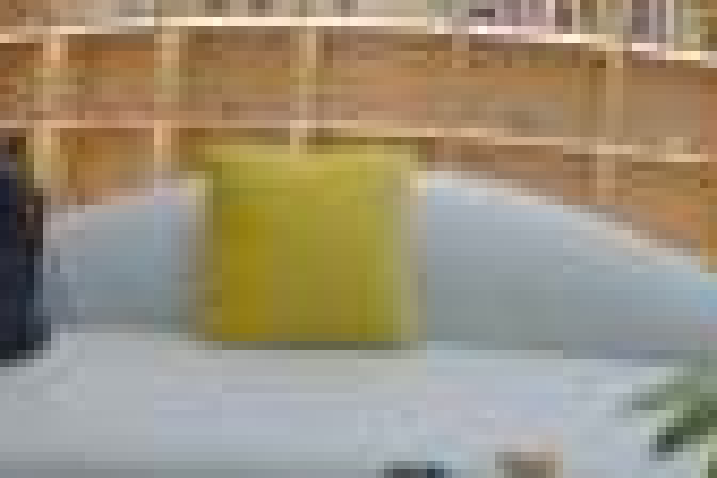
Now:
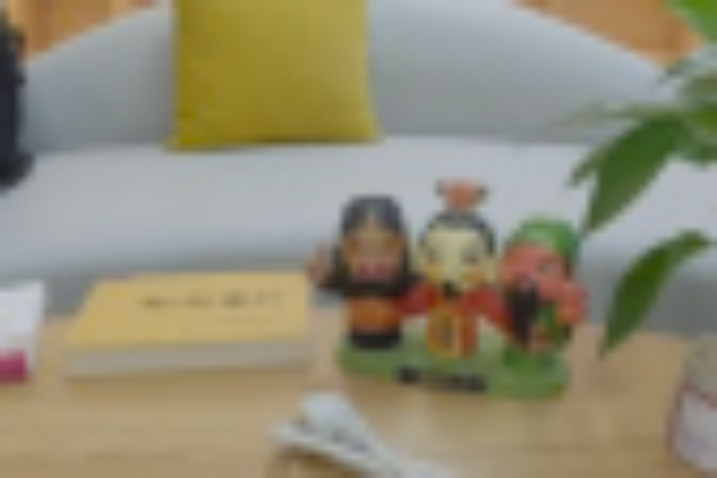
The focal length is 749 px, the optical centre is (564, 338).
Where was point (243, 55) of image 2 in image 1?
[277, 246]
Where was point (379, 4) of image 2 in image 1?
[423, 199]
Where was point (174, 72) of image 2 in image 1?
[205, 257]
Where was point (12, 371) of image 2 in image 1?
out of view
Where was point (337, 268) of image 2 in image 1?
out of view
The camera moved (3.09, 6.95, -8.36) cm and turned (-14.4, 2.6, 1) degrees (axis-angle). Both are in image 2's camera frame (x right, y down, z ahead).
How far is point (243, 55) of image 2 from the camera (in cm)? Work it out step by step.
In image 1: (277, 246)
Lens distortion: too large to triangulate
Depth by eye ≈ 120.8 cm
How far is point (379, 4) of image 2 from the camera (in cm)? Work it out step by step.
In image 1: (423, 199)
Lens distortion: too large to triangulate
Depth by eye ≈ 137.7 cm
